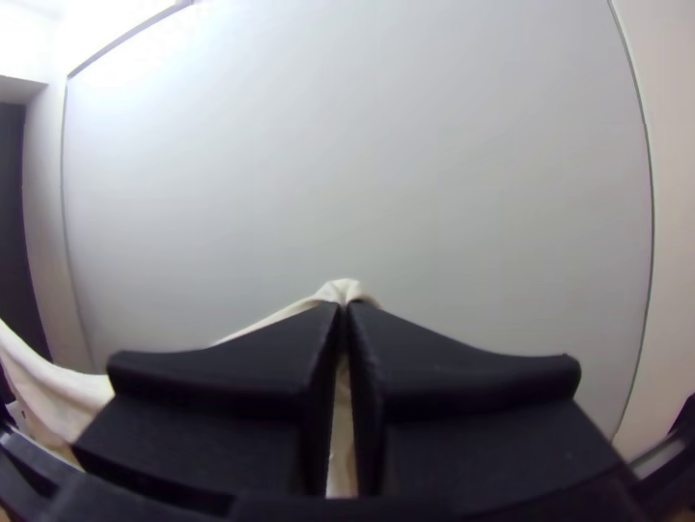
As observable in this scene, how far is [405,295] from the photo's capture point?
0.69 metres

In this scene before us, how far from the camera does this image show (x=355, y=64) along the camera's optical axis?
0.62m

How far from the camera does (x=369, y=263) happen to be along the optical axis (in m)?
0.70

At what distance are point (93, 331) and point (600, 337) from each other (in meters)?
1.66

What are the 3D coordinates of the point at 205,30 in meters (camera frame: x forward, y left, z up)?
(0.681, 0.394, 0.615)

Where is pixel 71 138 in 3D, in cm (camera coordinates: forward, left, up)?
(87.7, 106.4, 42.7)

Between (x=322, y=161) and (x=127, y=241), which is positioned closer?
(x=322, y=161)

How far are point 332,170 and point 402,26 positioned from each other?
0.36 meters

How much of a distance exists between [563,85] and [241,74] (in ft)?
2.46

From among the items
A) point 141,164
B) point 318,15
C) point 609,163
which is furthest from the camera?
point 141,164

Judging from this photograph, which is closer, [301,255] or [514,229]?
[514,229]

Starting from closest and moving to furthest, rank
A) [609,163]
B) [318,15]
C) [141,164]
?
1. [609,163]
2. [318,15]
3. [141,164]

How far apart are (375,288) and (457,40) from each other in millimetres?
569

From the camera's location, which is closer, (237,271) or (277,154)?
(277,154)

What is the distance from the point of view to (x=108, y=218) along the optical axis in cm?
87.1

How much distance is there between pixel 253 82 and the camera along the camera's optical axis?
0.68 meters

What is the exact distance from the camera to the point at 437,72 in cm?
58.9

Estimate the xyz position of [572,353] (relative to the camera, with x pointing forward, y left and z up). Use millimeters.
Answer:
(634, -530, -236)

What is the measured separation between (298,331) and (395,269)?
0.63m

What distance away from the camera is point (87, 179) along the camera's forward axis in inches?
34.50

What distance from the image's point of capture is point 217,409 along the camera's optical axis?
4.0 centimetres

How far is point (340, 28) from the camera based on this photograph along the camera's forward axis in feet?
2.01

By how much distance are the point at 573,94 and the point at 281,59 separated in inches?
26.51
